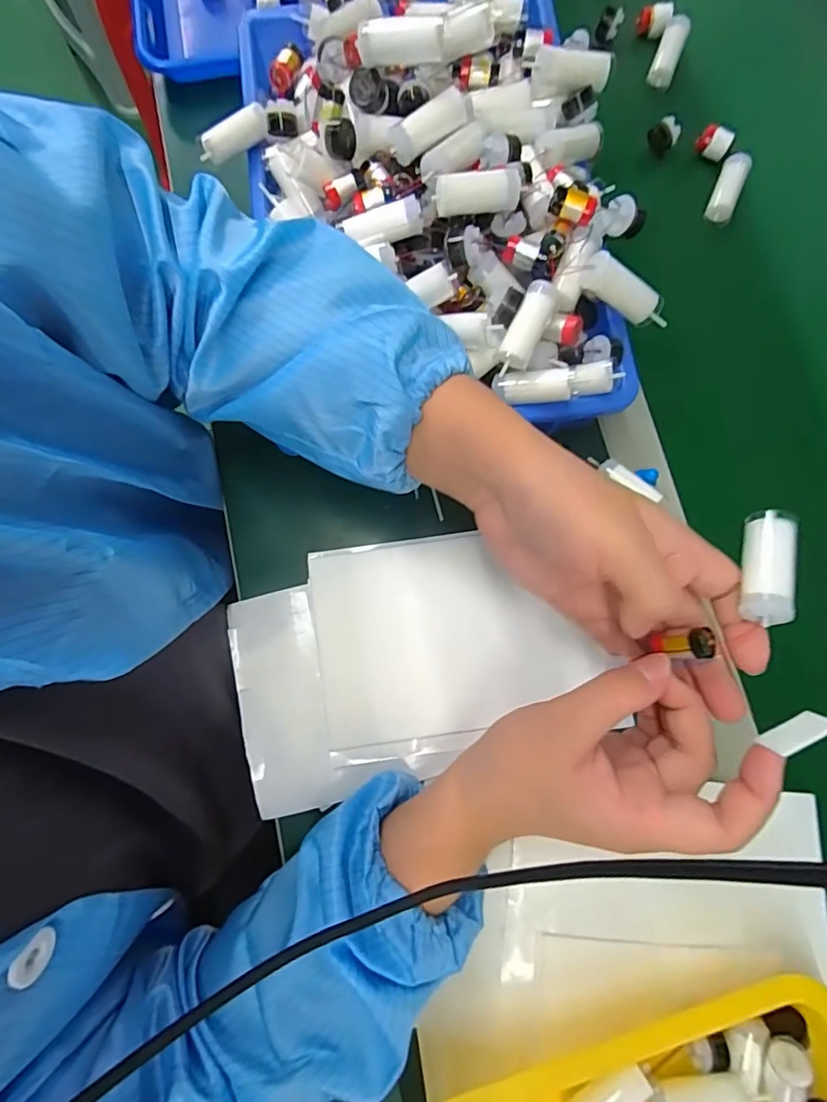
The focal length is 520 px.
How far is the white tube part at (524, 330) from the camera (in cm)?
31.8
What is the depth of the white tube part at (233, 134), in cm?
36.3
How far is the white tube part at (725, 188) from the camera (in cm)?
43.6
